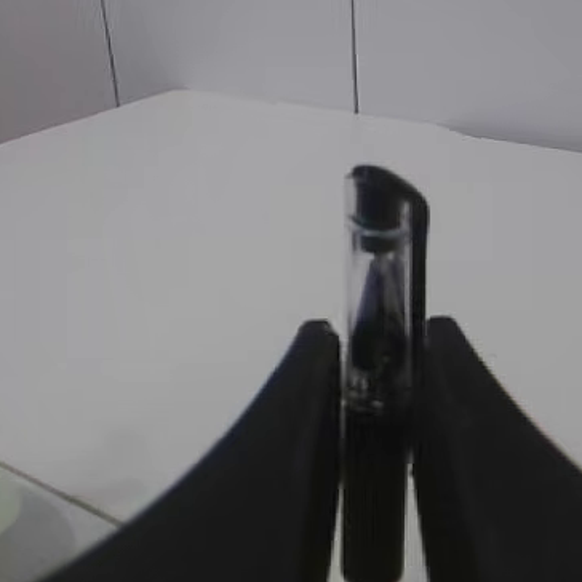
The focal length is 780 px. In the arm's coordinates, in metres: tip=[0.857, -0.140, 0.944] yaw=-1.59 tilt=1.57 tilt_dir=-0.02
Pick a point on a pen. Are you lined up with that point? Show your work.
Pen: at (379, 354)
Where the gripper would land if lowered straight down: (374, 341)
Offset right in the picture ≈ 0.000 m
Offset up in the picture ≈ -0.011 m
Picture right, in the arm's axes = (cos(yaw), sin(yaw)) = (cos(-1.59), sin(-1.59)) = (-0.019, -1.000)
Picture up, in the arm's axes = (-sin(yaw), cos(yaw)) = (1.000, -0.019)
Move = offset right · picture right + offset up · picture up = 0.000 · (-0.019, -1.000) + (-0.011) · (1.000, -0.019) = (-0.011, 0.000) m
New position = tip + move = (0.857, -0.140) + (-0.011, 0.000) = (0.846, -0.140) m
Distance to move = √((-0.011)² + 0.000²) = 0.011 m
Lined up (within 0.02 m)? 0.011 < 0.02, so yes
